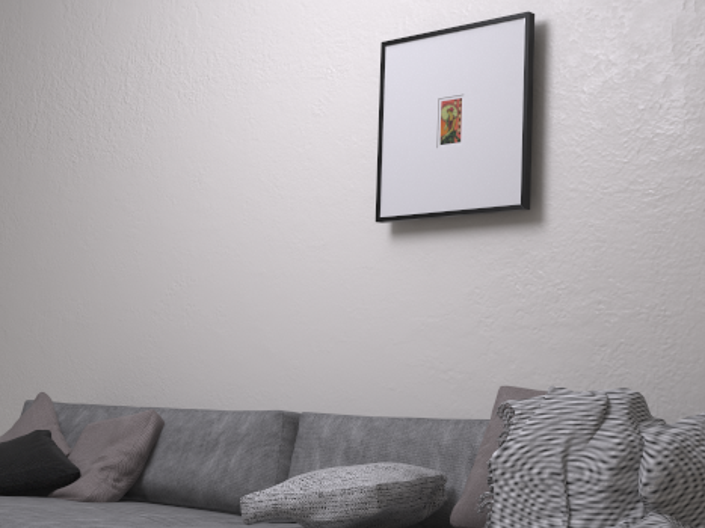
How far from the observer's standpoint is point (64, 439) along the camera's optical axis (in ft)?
15.1

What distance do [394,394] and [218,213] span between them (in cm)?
108

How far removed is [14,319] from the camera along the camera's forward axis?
5657mm

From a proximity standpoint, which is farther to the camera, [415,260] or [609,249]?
[415,260]

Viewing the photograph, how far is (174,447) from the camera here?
4.29 metres

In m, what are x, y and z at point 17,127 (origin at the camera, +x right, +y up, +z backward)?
(-1.43, 0.58, -5.78)

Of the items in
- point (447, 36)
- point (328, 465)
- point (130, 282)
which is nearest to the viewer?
point (328, 465)

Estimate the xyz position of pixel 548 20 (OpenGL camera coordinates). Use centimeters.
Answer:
(57, 71, -390)

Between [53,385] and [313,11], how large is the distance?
6.27 ft

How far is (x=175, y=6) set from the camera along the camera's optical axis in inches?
201

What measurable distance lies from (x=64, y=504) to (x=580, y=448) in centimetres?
167

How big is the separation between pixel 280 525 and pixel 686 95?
1583mm

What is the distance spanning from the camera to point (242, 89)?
4799 millimetres

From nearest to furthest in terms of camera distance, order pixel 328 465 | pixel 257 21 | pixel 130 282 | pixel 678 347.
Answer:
pixel 678 347 < pixel 328 465 < pixel 257 21 < pixel 130 282

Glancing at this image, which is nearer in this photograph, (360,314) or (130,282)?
(360,314)

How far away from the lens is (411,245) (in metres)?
4.18

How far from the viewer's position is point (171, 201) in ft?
16.4

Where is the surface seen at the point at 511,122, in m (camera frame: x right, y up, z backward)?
(0.46, 0.41, -3.87)

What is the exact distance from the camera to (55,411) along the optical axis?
4737 millimetres

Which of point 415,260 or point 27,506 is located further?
point 415,260

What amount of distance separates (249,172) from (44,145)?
129 cm

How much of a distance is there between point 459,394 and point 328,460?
0.45 metres

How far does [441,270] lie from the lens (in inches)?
161
